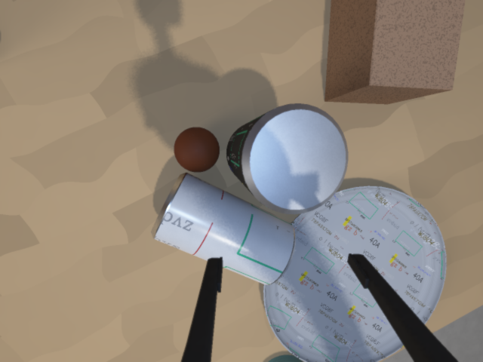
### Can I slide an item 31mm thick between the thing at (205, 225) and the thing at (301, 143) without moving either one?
No

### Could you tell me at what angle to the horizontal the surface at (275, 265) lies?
3°

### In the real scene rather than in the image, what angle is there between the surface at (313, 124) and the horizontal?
0°

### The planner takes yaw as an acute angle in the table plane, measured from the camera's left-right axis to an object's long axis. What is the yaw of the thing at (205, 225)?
28°

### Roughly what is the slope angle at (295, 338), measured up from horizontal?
24°

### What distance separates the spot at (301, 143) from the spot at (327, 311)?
253mm

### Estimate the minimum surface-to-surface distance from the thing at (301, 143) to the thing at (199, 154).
8mm

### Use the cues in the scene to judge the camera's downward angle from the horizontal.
78°

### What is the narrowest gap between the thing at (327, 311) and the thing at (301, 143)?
46mm

